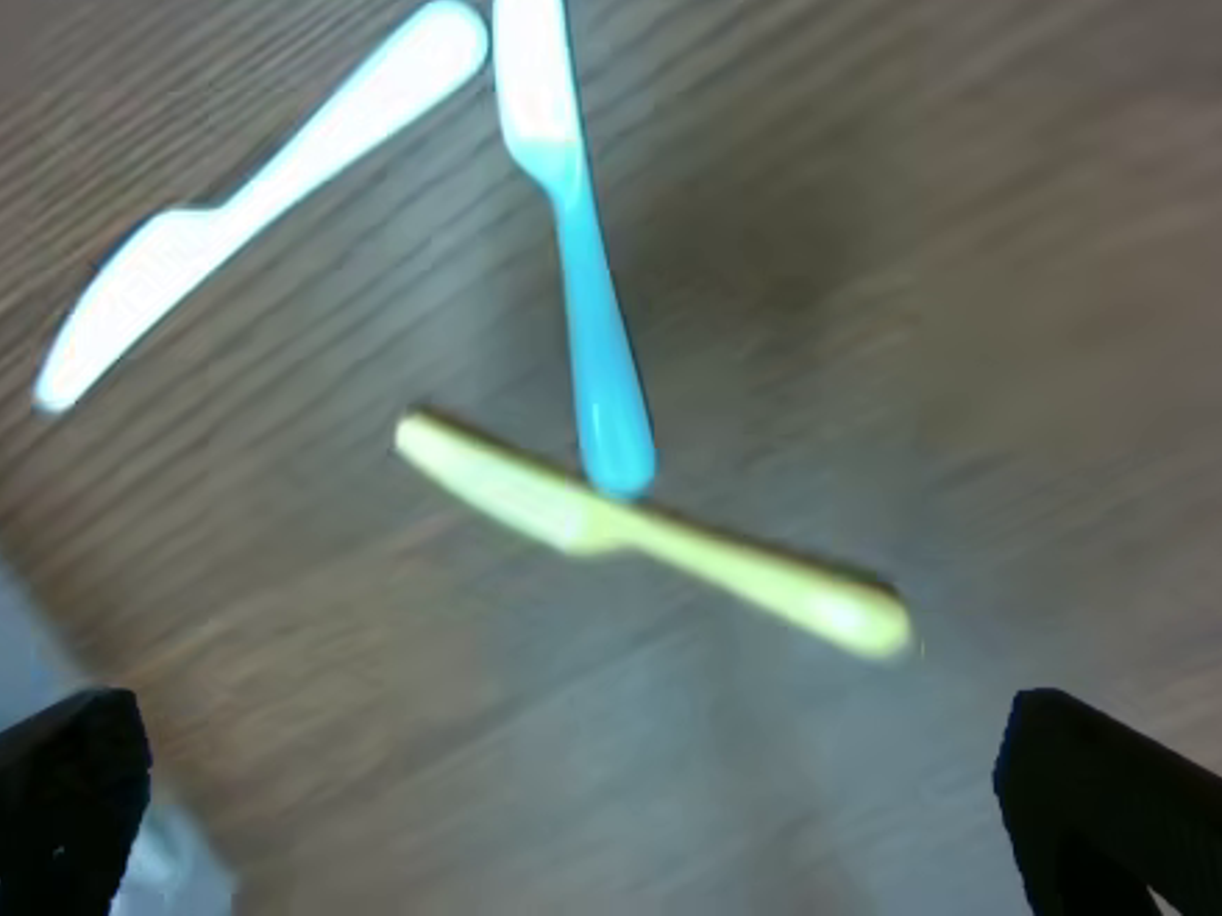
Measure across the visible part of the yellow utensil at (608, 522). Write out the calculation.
Actual size ≈ 17.7 cm
Edges: (397, 445), (909, 633)
Size in the image = √((909 - 397)² + (633 - 445)²) = 545 px
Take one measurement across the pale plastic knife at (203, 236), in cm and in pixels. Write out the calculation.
Actual size ≈ 17.4 cm
Edges: (43, 368), (478, 11)
Size in the image = √((478 - 43)² + (368 - 11)²) = 563 px
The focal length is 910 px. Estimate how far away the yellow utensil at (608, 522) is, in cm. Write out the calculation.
Distance from the camera = focal length × actual size / size in the image = 910 × 17.7 / 545 = 29.6 cm
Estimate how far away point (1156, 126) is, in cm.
24.7
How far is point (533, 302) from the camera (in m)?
0.271
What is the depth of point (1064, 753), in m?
0.083
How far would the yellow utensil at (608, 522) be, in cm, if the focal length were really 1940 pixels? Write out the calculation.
Distance from the camera = focal length × actual size / size in the image = 1940 × 17.7 / 545 = 63.0 cm
